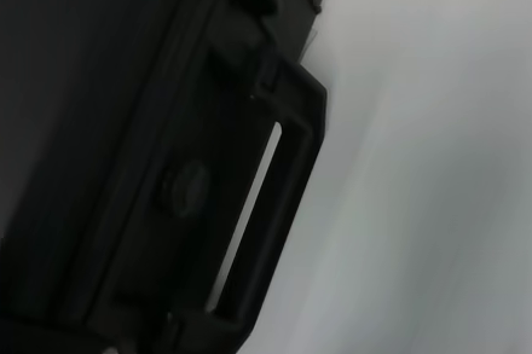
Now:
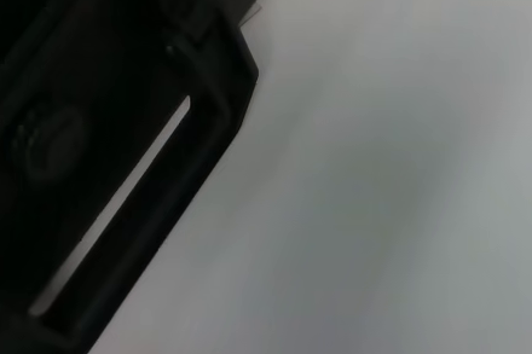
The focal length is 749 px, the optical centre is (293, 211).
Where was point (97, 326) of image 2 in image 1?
[253, 311]
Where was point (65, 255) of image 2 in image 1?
[218, 264]
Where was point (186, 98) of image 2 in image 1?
[276, 123]
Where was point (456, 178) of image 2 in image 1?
[507, 129]
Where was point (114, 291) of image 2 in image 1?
[259, 282]
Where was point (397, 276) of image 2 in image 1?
[475, 220]
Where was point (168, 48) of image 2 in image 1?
[251, 97]
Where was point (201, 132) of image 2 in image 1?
[292, 148]
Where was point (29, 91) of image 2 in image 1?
[164, 158]
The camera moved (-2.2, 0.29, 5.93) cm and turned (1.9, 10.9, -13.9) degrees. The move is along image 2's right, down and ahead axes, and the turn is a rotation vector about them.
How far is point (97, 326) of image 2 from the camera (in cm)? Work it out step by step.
Same point in image 1: (253, 311)
Lens distortion: small
Corrected for the turn = (253, 311) rotated by (-1.9, -10.9, 13.9) degrees = (81, 309)
Disparity in y = 309 − 326 = -17 px
Pixels from centre = 309 − 211 = 98 px
Depth = (focal length × move down − pixels from centre × move ahead) / disparity = (749 × 0.29 − 98 × 5.93) / (-17) = (217.21 − 581.14) / (-17) = -363.93 / (-17) = 21.4 cm
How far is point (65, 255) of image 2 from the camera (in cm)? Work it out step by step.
Same point in image 1: (218, 264)
Lens distortion: small
Corrected for the turn = (218, 264) rotated by (-1.9, -10.9, 13.9) degrees = (56, 253)
Disparity in x = 56 − 65 = -9 px, too small to triangulate
Estimated depth ≈ 23.4 cm
